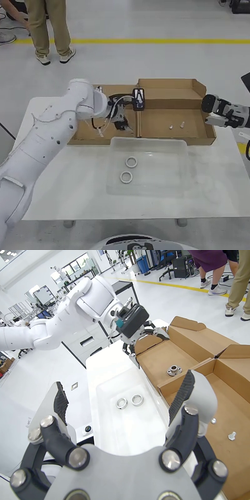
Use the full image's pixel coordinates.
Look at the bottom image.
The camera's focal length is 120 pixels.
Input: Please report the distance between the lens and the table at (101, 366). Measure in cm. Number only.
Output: 75.1
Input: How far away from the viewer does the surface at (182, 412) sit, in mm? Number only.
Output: 75
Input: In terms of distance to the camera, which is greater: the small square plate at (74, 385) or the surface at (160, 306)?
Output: surface at (160, 306)
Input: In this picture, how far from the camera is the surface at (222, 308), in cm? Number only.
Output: 165.1
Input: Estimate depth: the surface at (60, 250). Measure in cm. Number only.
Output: 432.8
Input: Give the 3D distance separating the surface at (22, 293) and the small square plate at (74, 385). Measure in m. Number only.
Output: 5.493
